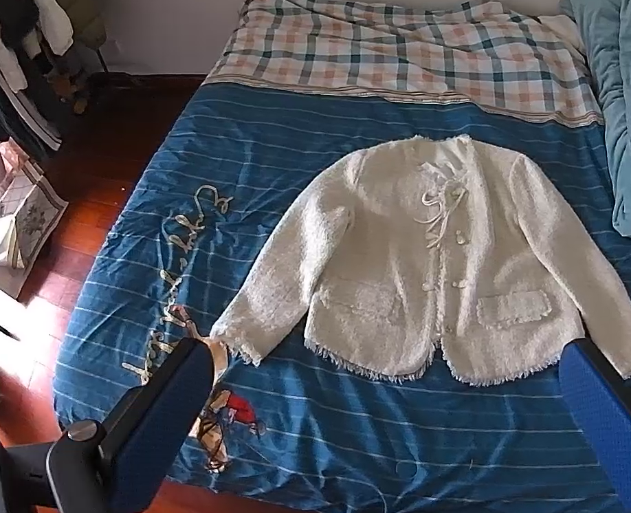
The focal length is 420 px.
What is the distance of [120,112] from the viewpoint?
187.1cm

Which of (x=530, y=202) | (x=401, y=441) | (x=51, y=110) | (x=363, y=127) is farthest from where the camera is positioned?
(x=51, y=110)

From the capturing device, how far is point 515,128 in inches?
36.60

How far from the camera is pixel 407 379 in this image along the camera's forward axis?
69.5 centimetres

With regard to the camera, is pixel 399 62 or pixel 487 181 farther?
pixel 399 62

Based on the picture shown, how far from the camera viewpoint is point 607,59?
883 mm

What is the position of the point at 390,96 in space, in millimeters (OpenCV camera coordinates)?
(191, -420, 1040)

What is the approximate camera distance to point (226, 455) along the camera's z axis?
2.200 ft

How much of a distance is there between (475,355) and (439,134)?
0.547 m

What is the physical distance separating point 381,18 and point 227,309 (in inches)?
39.88

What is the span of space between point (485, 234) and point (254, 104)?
0.690 meters

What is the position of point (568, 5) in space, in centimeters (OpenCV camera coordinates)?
(80.9, -82.1, 101.4)

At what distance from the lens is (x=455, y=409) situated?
2.148 feet

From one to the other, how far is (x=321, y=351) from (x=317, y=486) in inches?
9.42

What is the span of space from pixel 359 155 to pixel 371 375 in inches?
19.12

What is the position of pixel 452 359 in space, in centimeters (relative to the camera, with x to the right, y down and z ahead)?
(23.3, 18.5, 69.3)

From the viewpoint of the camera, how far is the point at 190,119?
1.065 metres

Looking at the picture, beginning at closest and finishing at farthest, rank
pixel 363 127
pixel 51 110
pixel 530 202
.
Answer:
1. pixel 530 202
2. pixel 363 127
3. pixel 51 110

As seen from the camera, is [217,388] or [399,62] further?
[399,62]

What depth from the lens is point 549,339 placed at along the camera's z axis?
67.3 cm

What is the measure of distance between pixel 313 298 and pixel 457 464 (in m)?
0.388

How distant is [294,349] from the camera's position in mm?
740
